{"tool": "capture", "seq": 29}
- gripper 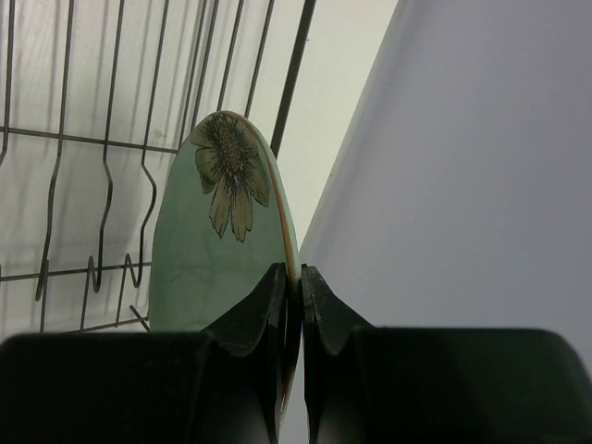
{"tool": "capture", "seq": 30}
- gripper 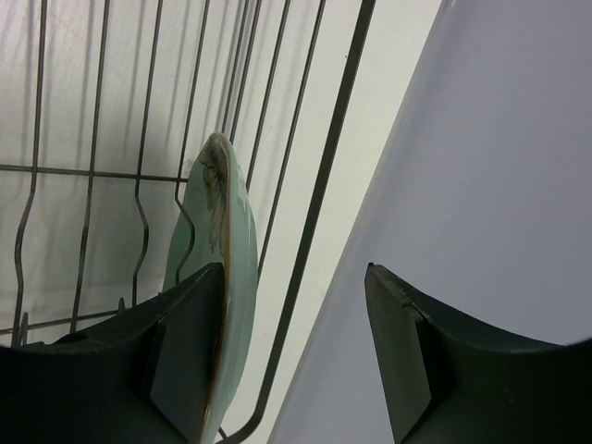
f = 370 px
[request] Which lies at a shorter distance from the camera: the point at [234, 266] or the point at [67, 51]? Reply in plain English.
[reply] The nearer one is the point at [234, 266].
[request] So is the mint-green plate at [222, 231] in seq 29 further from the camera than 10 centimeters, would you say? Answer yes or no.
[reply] Yes
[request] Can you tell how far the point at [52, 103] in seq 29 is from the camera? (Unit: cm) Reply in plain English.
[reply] Depth: 25.9 centimeters.
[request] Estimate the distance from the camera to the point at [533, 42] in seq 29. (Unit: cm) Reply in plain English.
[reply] 40.3 centimeters, roughly.
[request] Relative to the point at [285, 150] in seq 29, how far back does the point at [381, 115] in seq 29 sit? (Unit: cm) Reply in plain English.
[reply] by 8.1 centimeters
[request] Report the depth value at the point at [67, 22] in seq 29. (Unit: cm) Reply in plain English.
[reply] I'd estimate 24.7 centimeters.
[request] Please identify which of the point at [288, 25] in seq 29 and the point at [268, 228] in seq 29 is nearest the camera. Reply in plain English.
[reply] Looks like the point at [268, 228] in seq 29.
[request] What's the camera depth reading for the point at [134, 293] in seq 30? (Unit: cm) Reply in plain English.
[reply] About 30.7 centimeters.
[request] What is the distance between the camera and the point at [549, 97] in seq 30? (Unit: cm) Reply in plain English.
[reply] Roughly 38.9 centimeters from the viewpoint.
